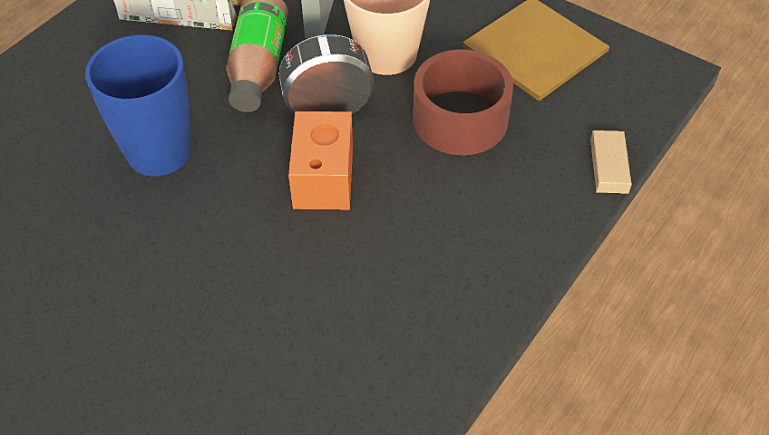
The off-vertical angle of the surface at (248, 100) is 0 deg.
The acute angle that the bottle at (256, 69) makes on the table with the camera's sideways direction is 86 deg.
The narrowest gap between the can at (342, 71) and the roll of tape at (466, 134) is 37 millimeters.
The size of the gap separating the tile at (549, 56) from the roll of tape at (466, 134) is 28 millimeters.
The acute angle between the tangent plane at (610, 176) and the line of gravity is 90 deg.
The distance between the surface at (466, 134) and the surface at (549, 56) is 156 millimeters.
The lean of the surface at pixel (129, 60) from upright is 3 deg.
